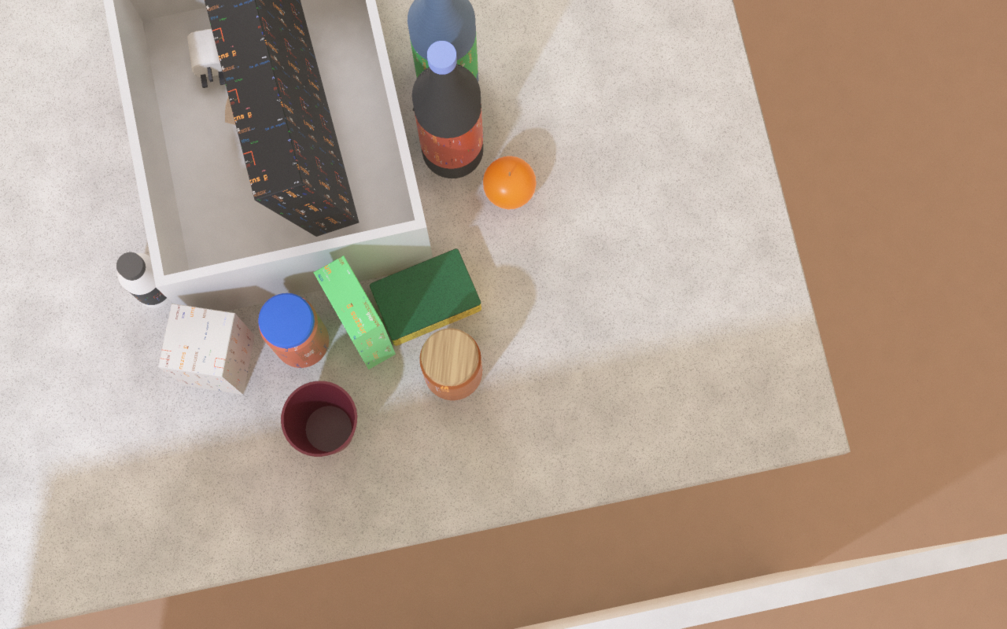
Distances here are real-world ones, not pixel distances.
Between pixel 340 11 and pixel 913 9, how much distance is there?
47.22 inches

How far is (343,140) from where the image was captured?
1.754m

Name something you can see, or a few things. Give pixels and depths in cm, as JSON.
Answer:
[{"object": "box", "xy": [355, 311], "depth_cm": 152.5}, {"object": "sponge", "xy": [426, 296], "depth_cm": 167.4}]

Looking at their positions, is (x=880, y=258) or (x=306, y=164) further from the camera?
(x=880, y=258)

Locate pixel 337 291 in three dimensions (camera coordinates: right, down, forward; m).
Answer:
(-0.178, -0.025, 1.530)

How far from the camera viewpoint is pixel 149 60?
1771mm

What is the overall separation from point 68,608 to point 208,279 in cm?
42.4

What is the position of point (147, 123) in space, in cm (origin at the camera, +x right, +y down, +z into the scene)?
(-41.4, -22.2, 165.8)

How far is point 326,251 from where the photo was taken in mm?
1559

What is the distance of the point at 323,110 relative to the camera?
1.656 meters

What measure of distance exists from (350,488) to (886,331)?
1.121m

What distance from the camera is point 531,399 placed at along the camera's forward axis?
1.690 metres

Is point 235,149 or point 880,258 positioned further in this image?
point 880,258

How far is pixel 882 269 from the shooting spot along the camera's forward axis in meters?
2.429

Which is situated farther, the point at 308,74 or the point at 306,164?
the point at 308,74

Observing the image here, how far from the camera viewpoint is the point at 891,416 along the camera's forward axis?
2.377 m

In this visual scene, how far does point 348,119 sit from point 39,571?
64.8 cm

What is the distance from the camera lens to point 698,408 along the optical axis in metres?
1.687
